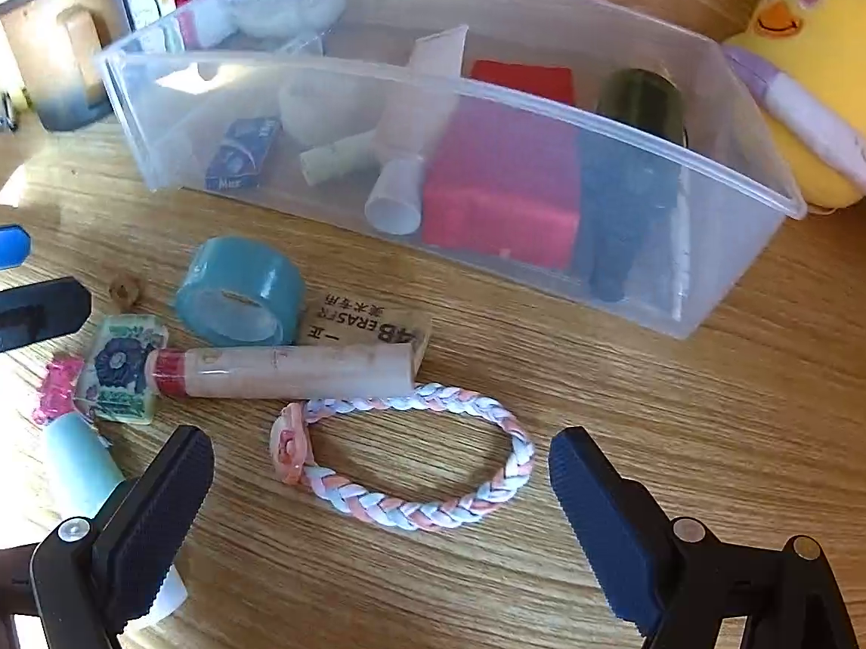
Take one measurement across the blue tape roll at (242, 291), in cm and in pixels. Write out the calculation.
Real span: about 3.7 cm
Edges: (183, 281), (301, 308)
Span in pixels = sqrt((301 - 183)^2 + (308 - 281)^2) = 121 px
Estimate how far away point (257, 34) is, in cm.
23.2
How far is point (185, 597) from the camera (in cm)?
10.4
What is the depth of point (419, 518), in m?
0.12
